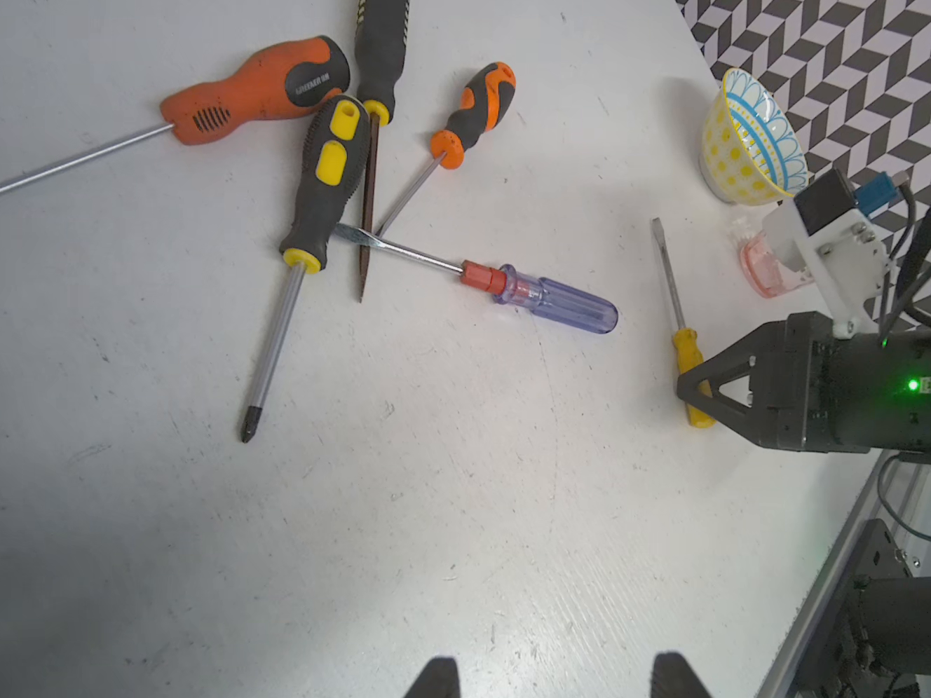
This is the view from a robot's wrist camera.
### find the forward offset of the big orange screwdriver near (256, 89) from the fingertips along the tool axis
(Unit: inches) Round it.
7 in.

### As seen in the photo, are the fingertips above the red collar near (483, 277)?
No.

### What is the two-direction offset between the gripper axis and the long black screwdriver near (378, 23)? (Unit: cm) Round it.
8 cm left, then 14 cm up.

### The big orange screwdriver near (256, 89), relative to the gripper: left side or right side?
Left.

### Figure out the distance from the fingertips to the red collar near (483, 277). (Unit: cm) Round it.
19 cm.

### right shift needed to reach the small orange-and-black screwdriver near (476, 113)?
No.

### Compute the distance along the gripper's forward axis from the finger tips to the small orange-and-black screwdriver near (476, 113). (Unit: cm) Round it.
25 cm.

